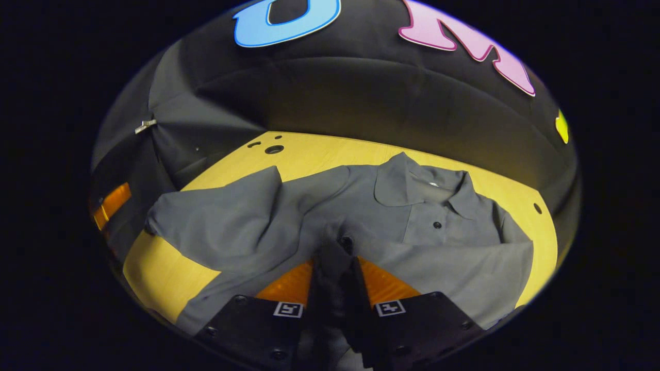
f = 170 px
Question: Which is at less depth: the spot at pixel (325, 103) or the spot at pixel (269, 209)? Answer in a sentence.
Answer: From the camera's viewpoint, the closer of the spot at pixel (325, 103) and the spot at pixel (269, 209) is the spot at pixel (269, 209).

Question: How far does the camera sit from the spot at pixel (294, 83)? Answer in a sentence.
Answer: The camera is separated from the spot at pixel (294, 83) by 31.7 centimeters.

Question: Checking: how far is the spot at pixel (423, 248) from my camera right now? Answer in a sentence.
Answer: The spot at pixel (423, 248) has a depth from the camera of 18.7 centimeters.

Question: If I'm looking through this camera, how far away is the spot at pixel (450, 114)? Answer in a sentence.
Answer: The distance from the camera to the spot at pixel (450, 114) is 26.6 centimeters.

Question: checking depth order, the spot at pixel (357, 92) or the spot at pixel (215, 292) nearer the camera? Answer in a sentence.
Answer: Comparing how far the spot at pixel (357, 92) and the spot at pixel (215, 292) are from the camera, the nearer is the spot at pixel (215, 292).

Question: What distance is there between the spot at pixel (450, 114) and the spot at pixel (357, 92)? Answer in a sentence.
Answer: The spot at pixel (357, 92) lies at a distance from the spot at pixel (450, 114) of about 22.6 centimeters.

